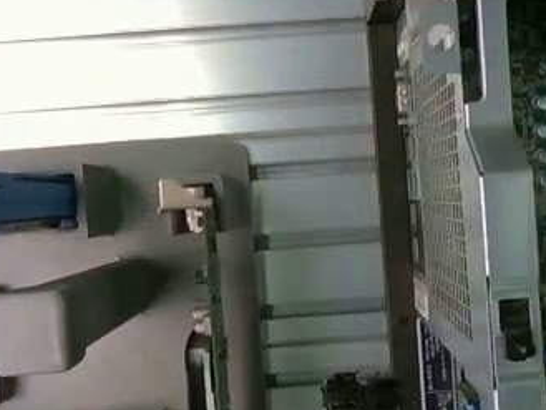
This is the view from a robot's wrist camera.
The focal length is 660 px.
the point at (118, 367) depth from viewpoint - 372mm
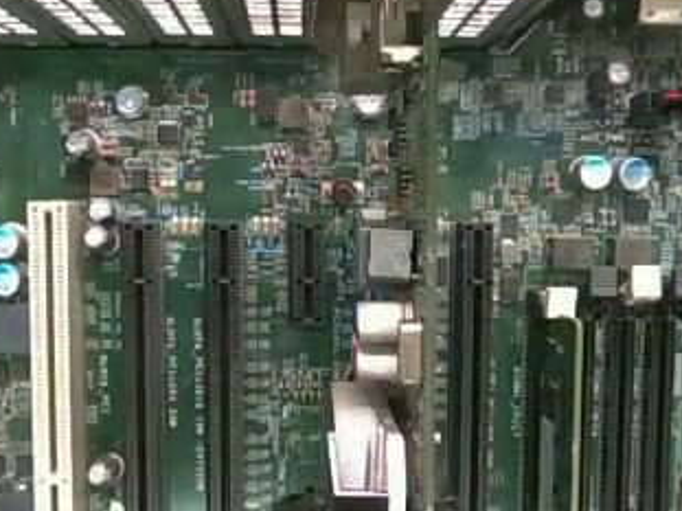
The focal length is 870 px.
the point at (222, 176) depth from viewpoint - 213mm
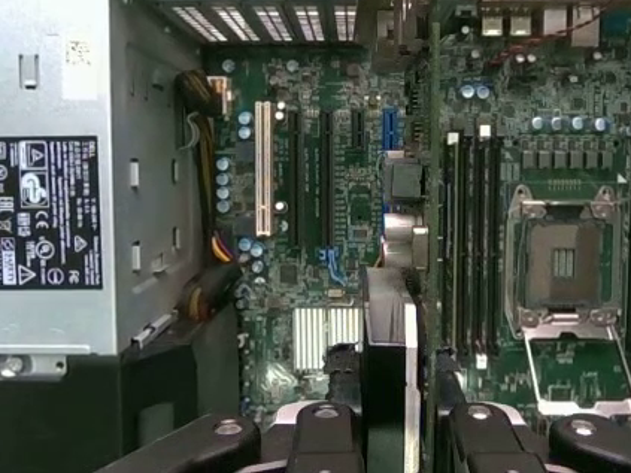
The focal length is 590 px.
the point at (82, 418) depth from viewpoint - 259mm
